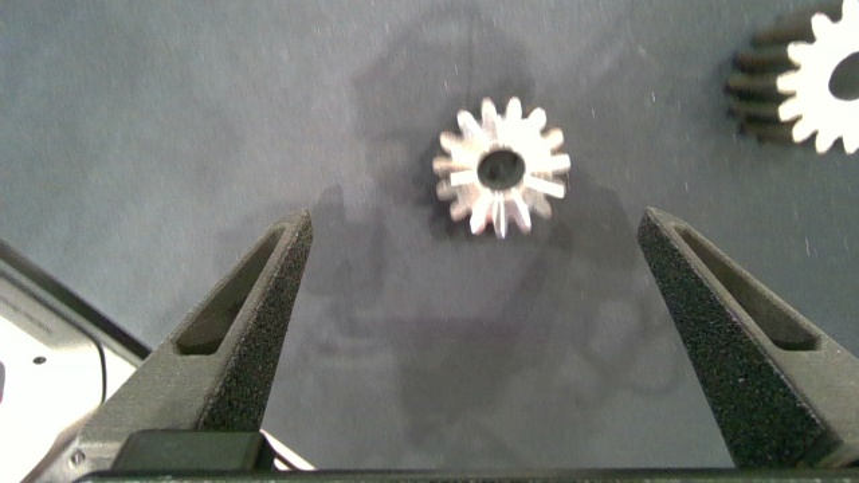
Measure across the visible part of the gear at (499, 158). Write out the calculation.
Actual size ≈ 3.8 cm
Opposite edges: (486, 98), (513, 220)
Size in pixels = √((513 - 486)² + (220 - 98)²) = 125 px
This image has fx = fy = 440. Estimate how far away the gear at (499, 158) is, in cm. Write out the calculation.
Distance from the camera = focal length × actual size / size in pixels = 440 × 3.8 / 125 = 13.4 cm
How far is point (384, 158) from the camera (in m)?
0.160
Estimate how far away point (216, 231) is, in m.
0.174
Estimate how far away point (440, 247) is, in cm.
17.1
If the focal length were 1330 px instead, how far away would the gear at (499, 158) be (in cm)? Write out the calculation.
Distance from the camera = focal length × actual size / size in pixels = 1330 × 3.8 / 125 = 40.4 cm
